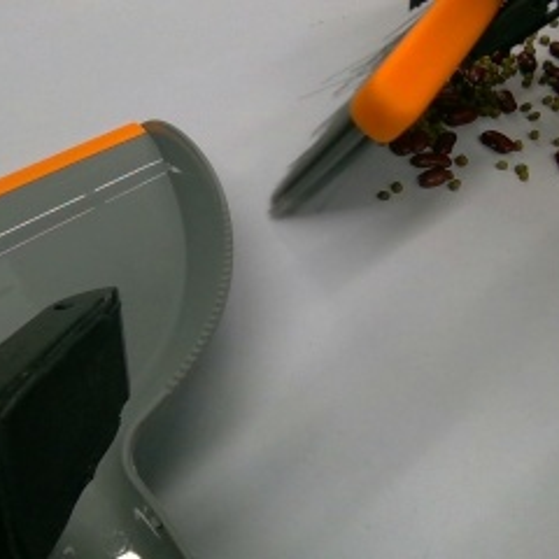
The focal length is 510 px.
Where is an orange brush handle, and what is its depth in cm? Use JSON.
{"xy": [392, 98], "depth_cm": 15.8}
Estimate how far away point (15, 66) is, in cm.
27.1
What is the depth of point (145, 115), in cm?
24.9
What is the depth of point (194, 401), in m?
0.17
